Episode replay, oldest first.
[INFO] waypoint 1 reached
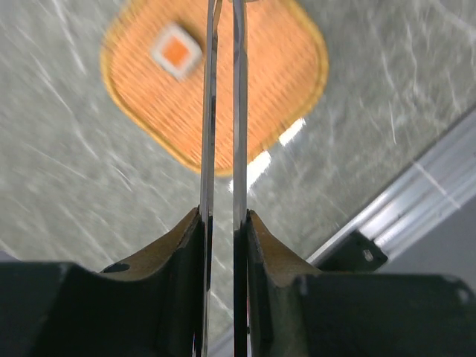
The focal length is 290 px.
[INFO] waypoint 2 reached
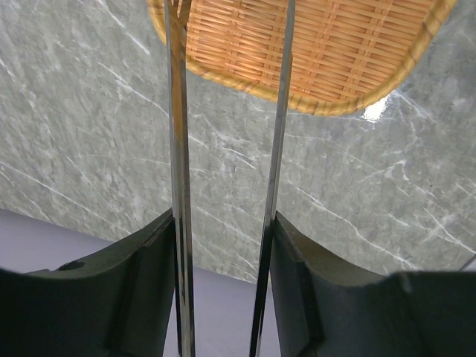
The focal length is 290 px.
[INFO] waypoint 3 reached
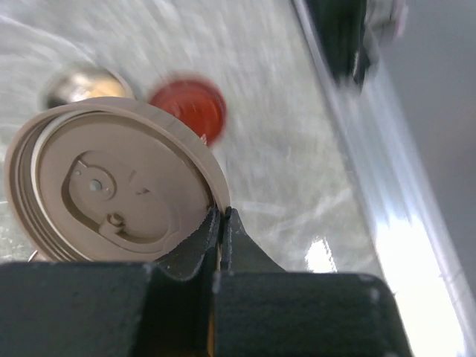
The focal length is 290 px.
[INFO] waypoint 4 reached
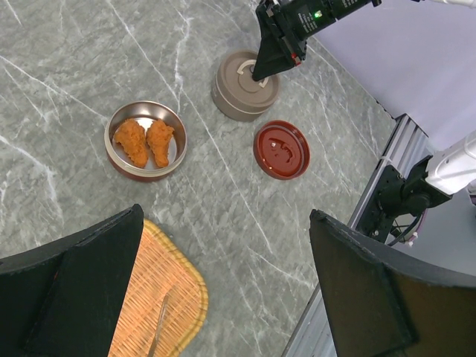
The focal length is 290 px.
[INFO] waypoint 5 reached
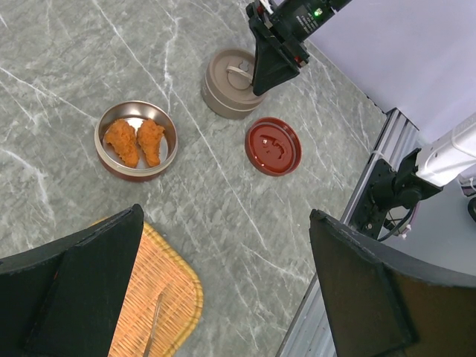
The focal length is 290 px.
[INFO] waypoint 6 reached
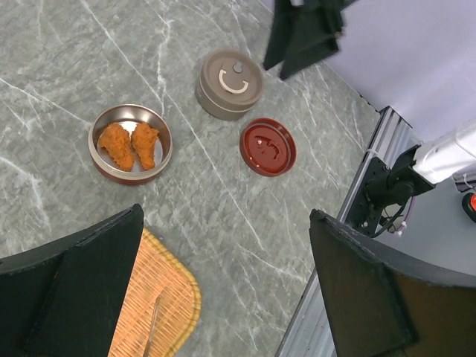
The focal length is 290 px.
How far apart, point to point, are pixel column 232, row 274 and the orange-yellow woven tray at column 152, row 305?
Roughly 130mm in a straight line.

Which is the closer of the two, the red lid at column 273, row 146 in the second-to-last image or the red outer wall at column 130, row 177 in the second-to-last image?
That would be the red outer wall.

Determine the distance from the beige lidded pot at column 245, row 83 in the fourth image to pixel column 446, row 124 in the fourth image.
Estimated: 567mm.

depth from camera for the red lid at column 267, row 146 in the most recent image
It's about 569mm away.

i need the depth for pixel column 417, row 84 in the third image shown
Close to 430mm.

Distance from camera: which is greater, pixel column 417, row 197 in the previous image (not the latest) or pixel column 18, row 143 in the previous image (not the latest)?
Looks like pixel column 417, row 197 in the previous image (not the latest).

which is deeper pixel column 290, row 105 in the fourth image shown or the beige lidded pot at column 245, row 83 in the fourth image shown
Pixel column 290, row 105 in the fourth image shown is deeper.

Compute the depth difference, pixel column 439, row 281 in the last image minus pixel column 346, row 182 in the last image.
-574mm, approximately.

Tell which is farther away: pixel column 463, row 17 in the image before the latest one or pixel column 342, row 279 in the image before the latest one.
It would be pixel column 463, row 17 in the image before the latest one.

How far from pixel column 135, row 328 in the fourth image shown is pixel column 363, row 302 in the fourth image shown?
About 374mm, straight-line.

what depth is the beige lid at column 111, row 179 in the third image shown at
It's about 149mm away.

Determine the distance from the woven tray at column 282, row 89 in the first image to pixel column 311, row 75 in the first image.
Roughly 32mm.

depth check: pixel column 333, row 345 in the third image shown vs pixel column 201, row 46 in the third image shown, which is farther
Farther: pixel column 201, row 46 in the third image shown

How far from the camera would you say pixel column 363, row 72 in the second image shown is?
Depth: 213mm.

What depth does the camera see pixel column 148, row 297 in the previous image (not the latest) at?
Around 398mm.

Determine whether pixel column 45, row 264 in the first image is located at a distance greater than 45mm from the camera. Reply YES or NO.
NO

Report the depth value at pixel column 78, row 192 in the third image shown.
Estimated at 159mm.

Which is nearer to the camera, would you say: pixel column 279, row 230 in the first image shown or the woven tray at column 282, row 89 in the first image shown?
That's the woven tray at column 282, row 89 in the first image shown.

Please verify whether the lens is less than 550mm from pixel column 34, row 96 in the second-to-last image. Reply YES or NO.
YES

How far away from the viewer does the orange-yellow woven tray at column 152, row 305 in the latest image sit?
Roughly 398mm from the viewpoint.

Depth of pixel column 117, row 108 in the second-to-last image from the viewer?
It's roughly 421mm from the lens.

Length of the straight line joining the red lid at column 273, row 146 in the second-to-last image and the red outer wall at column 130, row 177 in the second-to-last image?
Around 275mm.

